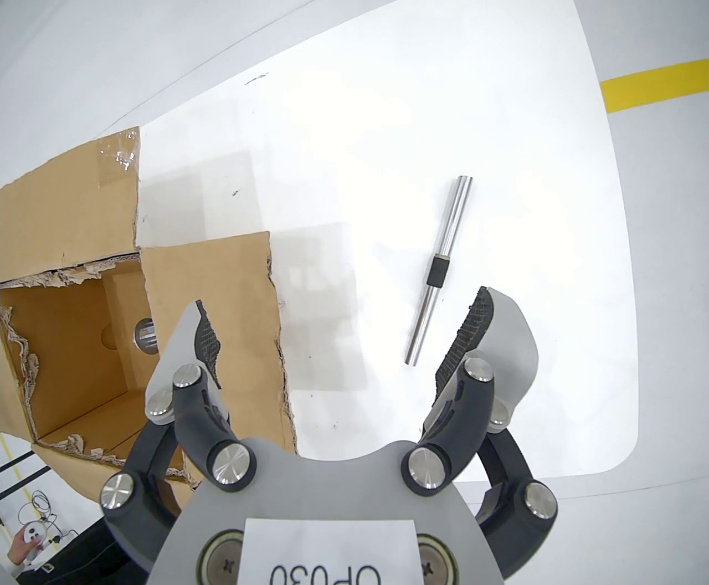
From where the picture was taken, point (x=214, y=39) is about 100.4 cm away.
Relative to the camera, point (x=71, y=38) sits at a depth of 120.5 cm.
From point (x=192, y=72) to point (x=155, y=101) it is 22.4 cm.
The distance from the camera to point (x=192, y=72) is 105.0 cm.
The scene depth at point (x=224, y=42) is 99.7 cm.
The segment joining point (x=141, y=38) and point (x=224, y=42) has a length of 45.8 cm.
Point (x=214, y=39) lies at a distance from point (x=71, y=38) of about 95.2 cm.
In camera coordinates, point (x=94, y=14) has a depth of 114.3 cm.
